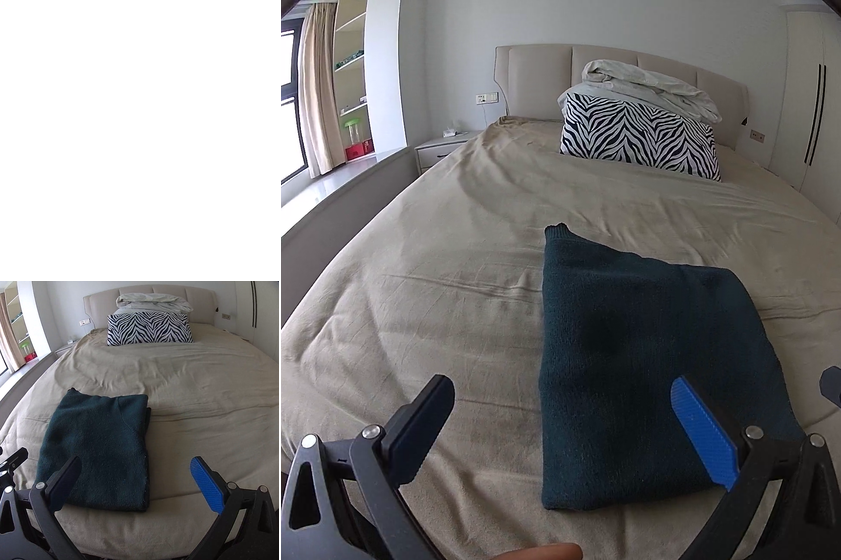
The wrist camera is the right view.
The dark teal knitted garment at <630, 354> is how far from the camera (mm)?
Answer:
Around 214mm
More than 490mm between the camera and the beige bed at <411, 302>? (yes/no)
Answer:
No
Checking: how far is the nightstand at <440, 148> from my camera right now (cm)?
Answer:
Around 162.7cm
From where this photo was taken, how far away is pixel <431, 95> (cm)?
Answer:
Around 183.5cm
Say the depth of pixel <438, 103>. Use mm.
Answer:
Around 1891mm
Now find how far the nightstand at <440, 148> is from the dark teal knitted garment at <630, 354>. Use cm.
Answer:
Around 197.6cm
